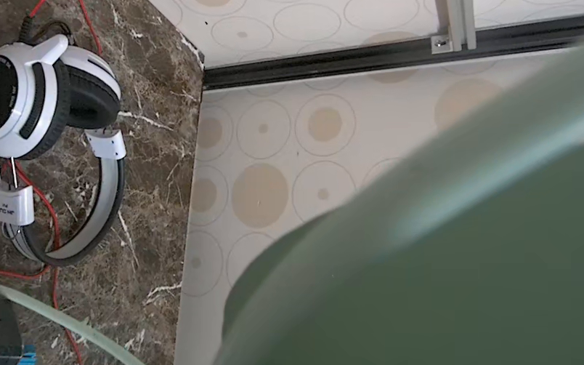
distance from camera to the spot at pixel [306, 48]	83 cm.
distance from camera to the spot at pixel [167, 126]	74 cm.
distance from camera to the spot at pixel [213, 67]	90 cm.
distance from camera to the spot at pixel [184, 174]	78 cm.
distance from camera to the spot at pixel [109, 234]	61 cm.
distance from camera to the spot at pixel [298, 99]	87 cm.
